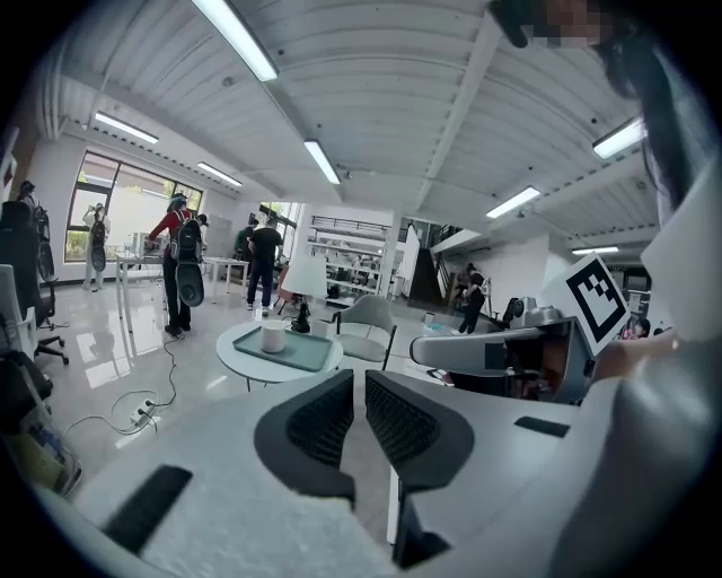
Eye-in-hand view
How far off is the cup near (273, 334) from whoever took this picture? approx. 0.52 metres
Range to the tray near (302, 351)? approx. 0.60 metres
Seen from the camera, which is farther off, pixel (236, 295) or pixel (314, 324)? pixel (236, 295)
